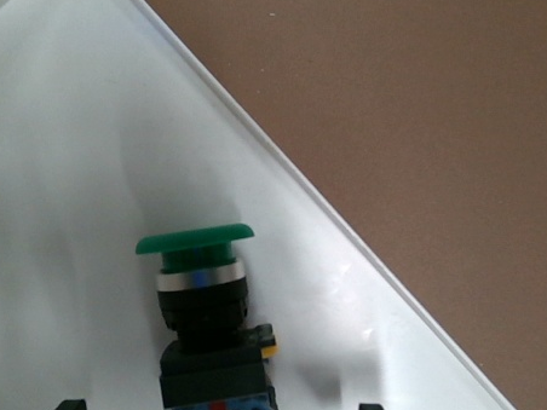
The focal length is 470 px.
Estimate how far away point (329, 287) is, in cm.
17.6
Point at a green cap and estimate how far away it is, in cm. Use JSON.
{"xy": [191, 249], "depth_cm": 14.8}
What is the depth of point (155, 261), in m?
0.174
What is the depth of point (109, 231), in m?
0.173
